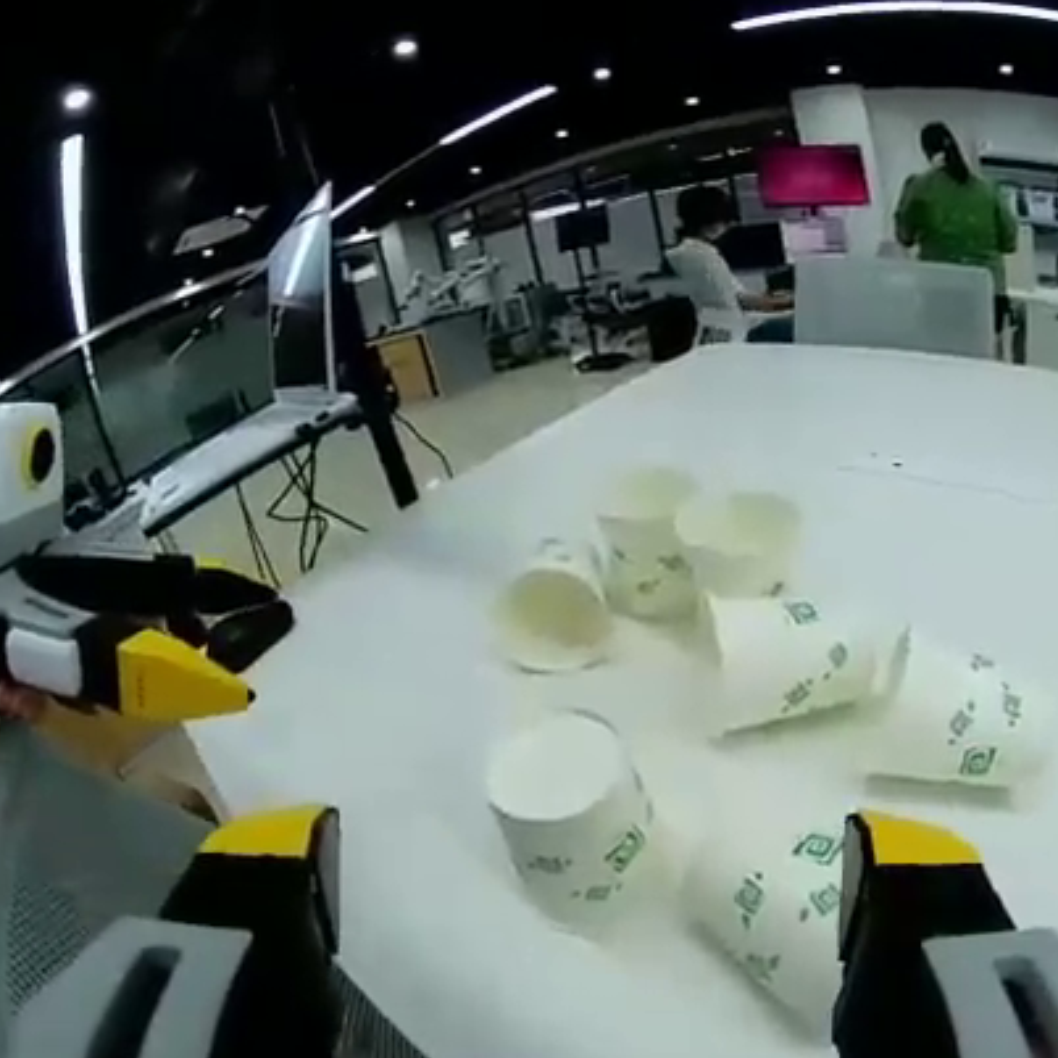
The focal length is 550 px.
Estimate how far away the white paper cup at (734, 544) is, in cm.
30.2
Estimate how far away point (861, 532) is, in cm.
41.7
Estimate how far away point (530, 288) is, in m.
4.749
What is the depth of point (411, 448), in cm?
334.6
